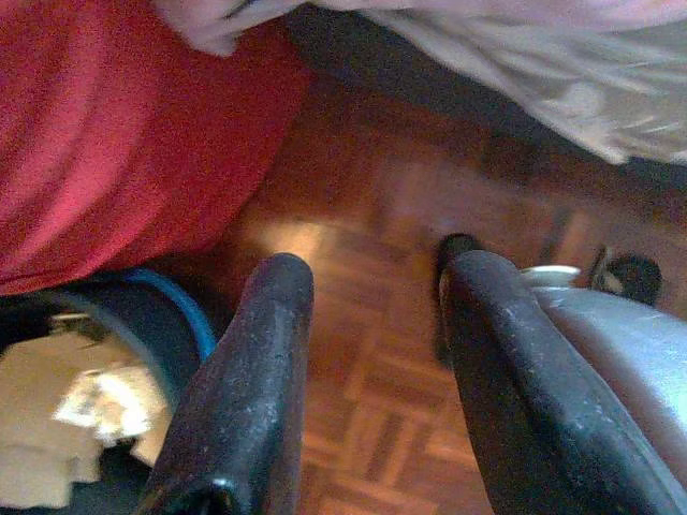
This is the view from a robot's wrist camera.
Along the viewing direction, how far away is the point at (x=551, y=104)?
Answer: about 34.6 centimeters
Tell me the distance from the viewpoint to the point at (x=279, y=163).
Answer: about 61.6 centimeters
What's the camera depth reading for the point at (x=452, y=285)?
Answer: about 9.7 centimeters
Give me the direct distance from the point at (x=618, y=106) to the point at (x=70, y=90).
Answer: about 36.4 centimeters
